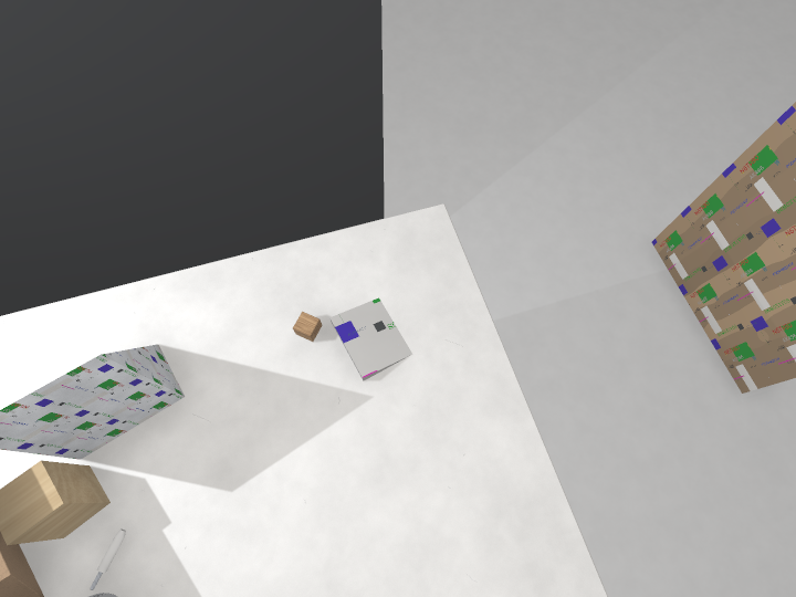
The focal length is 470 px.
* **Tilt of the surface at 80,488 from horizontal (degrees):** 90
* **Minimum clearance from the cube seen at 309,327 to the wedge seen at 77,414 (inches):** 5.9
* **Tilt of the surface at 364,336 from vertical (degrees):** 77
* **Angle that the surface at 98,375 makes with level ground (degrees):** 90
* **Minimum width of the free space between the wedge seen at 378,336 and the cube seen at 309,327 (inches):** 0.5
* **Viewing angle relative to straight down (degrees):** 23
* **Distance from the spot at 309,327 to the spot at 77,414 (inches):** 9.8
